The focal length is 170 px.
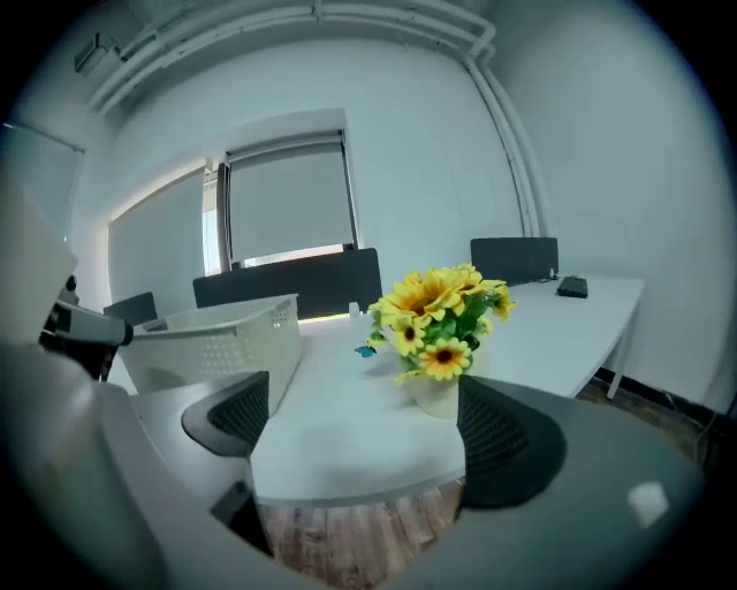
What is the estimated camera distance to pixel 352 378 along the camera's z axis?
276mm

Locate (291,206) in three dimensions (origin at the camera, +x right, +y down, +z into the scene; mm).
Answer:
(-391, -456, 833)

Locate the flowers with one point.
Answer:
(441, 318)

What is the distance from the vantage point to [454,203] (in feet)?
2.517

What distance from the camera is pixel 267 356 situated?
0.213 meters

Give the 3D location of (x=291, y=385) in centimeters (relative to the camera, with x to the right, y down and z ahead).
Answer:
(-12.7, 16.1, 26.8)

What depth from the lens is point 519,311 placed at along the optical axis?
41.6 cm

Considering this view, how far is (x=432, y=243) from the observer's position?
767 mm

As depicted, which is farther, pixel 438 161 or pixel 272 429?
pixel 438 161

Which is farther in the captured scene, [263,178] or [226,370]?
[263,178]

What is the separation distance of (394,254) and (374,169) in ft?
1.302

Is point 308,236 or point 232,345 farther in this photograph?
point 308,236

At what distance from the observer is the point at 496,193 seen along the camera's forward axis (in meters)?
0.808

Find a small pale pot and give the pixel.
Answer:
(437,392)

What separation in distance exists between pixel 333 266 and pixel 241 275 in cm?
36.1

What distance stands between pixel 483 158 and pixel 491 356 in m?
1.162

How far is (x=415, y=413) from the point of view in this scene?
183mm

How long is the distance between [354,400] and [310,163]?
110.0 cm

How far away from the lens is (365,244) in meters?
0.714
